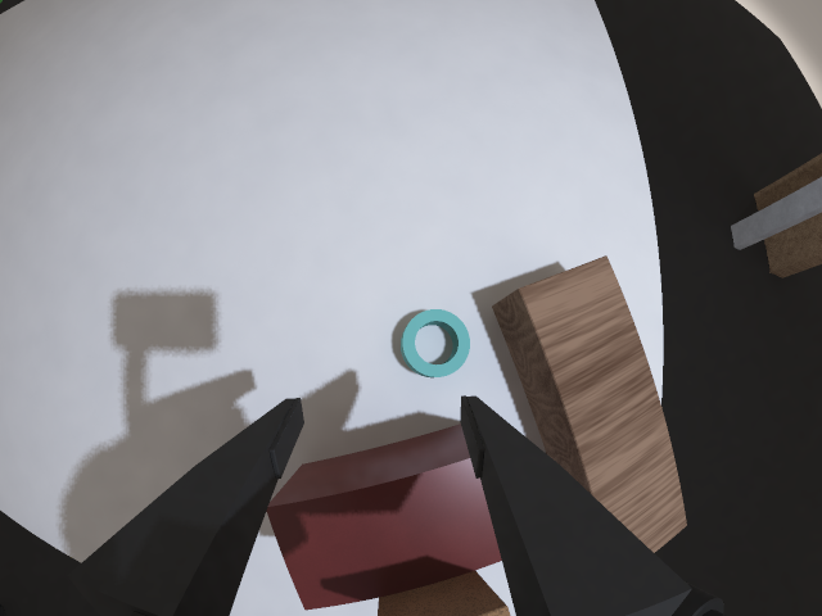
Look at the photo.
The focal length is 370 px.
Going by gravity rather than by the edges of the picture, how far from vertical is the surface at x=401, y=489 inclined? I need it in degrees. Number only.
90
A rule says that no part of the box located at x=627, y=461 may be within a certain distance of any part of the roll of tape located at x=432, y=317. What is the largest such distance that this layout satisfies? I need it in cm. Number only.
3.2
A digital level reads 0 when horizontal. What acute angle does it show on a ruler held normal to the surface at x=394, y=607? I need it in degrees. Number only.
12
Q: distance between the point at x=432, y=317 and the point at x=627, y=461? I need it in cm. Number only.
18.3
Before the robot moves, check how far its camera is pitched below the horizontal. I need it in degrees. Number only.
77
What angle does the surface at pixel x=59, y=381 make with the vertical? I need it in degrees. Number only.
90
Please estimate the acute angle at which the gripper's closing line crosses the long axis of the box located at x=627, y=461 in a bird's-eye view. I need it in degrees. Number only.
71
